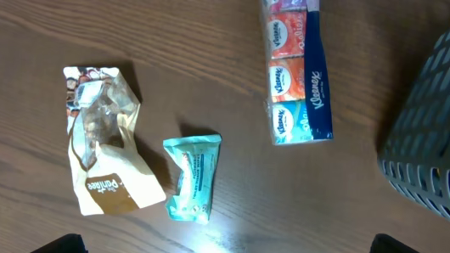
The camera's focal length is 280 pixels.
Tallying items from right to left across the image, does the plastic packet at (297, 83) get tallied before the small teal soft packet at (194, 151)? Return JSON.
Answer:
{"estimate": "yes"}
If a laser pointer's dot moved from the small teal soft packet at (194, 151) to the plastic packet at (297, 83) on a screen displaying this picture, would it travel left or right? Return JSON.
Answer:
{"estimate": "right"}
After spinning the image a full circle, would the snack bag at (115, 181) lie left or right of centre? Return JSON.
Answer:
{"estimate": "left"}
